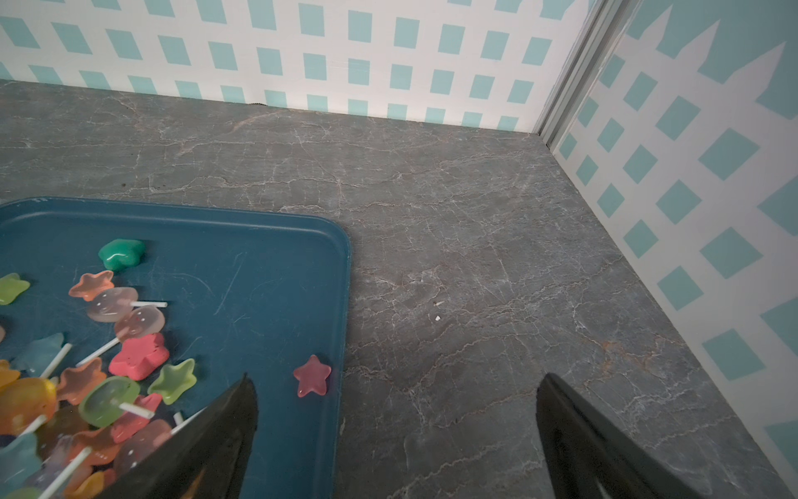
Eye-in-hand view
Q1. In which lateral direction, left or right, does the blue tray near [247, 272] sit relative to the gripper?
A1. left

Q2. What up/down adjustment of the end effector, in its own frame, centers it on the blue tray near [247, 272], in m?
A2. 0.026 down

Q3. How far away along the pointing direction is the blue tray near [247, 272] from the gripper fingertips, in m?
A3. 0.115

